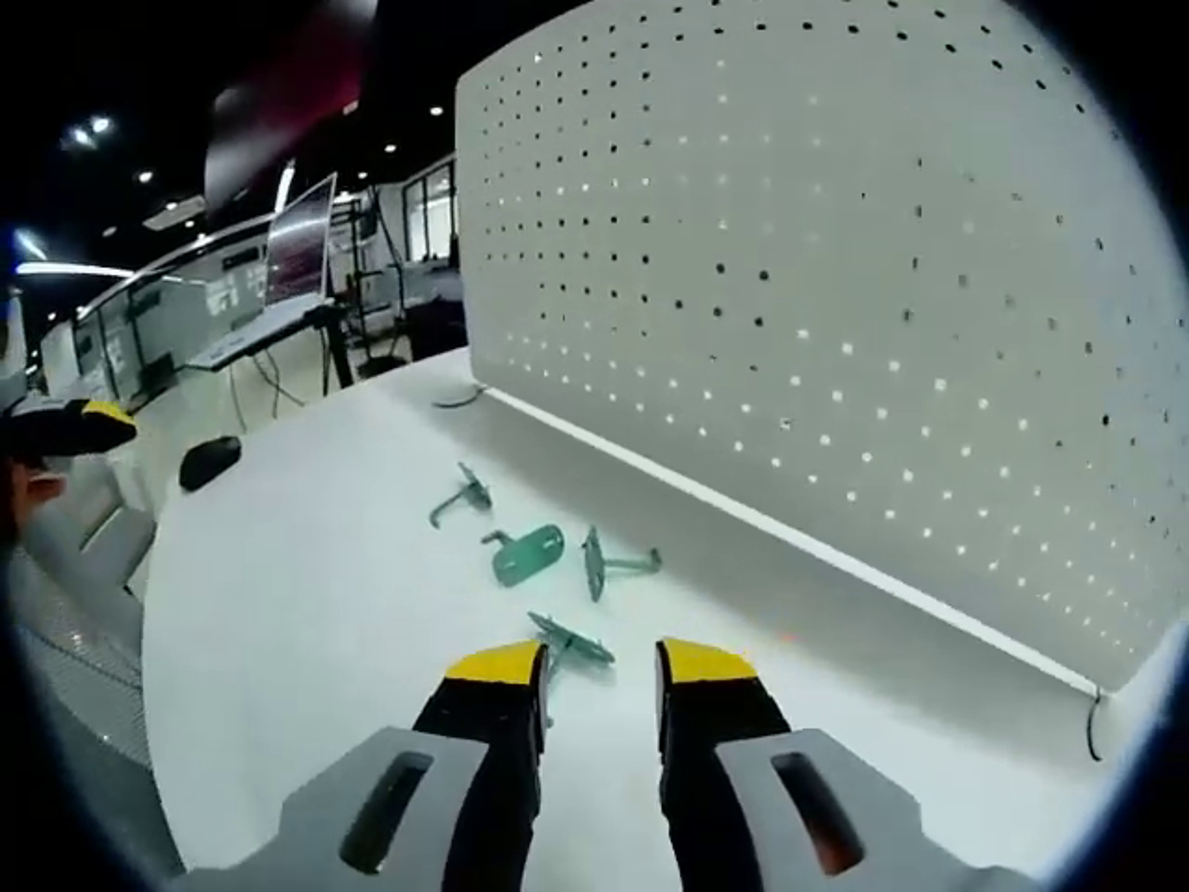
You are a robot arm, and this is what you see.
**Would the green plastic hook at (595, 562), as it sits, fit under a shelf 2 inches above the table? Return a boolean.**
True

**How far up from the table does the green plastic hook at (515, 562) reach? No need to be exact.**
1 inch.

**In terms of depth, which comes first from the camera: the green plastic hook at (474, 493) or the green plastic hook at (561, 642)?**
The green plastic hook at (561, 642).

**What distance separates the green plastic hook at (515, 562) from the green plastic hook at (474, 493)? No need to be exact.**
3 inches.

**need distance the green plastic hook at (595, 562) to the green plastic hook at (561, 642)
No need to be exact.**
2 inches.

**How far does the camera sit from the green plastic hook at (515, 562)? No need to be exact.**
8 inches.

